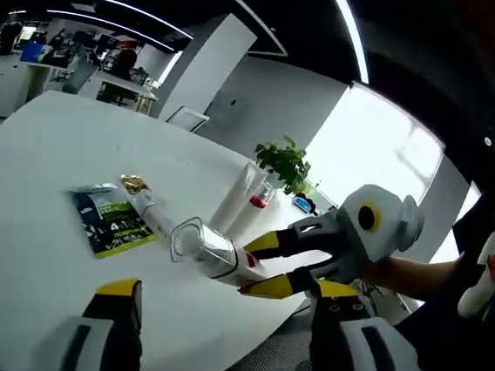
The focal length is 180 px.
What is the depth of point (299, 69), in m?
2.46
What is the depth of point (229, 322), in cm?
24.4
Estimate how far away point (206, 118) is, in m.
1.44
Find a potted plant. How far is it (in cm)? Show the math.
Position in the image: (284, 164)
Opposite edges: (278, 146), (292, 192)
Apparent size = √((292 − 278)² + (192 − 146)²) = 48 px
Physical size ≈ 29.2 cm
Depth = focal length × physical size / apparent size = 180 × 29.2 / 48 = 109.5 cm
